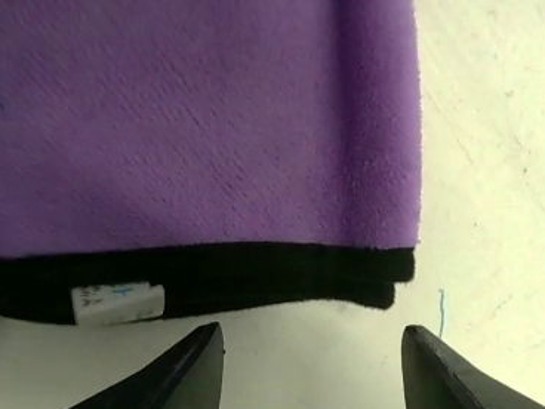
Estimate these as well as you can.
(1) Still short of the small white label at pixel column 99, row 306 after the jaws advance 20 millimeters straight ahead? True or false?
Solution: False.
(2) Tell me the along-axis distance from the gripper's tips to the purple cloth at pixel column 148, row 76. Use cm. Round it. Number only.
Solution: 4
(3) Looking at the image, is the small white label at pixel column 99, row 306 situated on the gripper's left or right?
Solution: left
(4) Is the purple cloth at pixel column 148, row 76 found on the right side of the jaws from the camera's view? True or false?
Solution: False.
